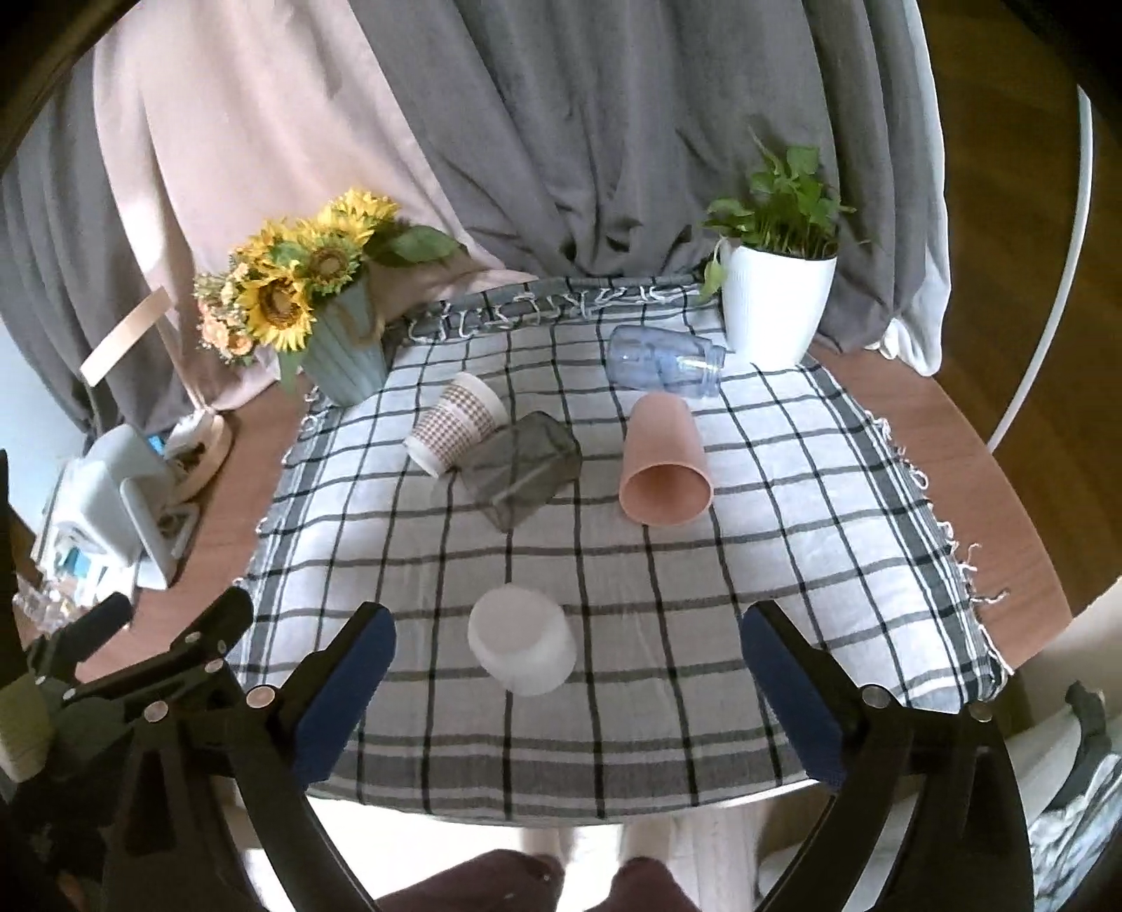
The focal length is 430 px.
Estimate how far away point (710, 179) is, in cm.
47.5
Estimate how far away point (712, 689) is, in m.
0.27
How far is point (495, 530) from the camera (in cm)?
38.0
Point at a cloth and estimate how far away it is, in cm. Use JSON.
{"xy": [820, 520], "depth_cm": 33.7}
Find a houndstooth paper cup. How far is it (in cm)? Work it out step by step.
Position in the image: (469, 413)
Endpoints: (409, 456), (492, 390)
Span in the image = sqrt((492 - 409)^2 + (456 - 390)^2) = 106 px
Actual span: about 10.5 cm
Depth = focal length * actual span / span in the image = 430 * 10.5 / 106 = 42.6 cm
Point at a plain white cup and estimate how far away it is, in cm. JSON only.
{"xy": [519, 638], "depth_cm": 24.9}
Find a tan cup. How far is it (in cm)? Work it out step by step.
Position in the image: (664, 485)
Endpoints: (666, 393), (666, 525)
Span in the image = 525 - 393 = 132 px
Actual span: about 11.8 cm
Depth = focal length * actual span / span in the image = 430 * 11.8 / 132 = 38.4 cm
